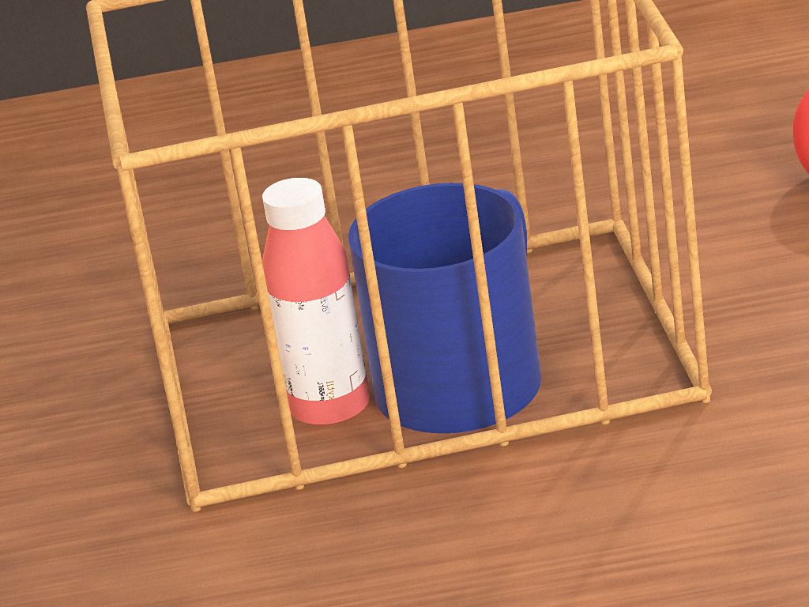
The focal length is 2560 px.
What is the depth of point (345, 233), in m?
1.50
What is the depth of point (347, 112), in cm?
118.4
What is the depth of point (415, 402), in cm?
130.3
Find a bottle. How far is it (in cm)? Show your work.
Pixel: (312, 306)
Edges: (289, 178), (334, 422)
Apparent span = sqrt((334 - 289)^2 + (422 - 178)^2) = 248 px
True span: about 13.2 cm
Depth = focal length * true span / apparent span = 2560 * 13.2 / 248 = 136.3 cm
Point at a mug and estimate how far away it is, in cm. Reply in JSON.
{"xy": [448, 306], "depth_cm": 126.7}
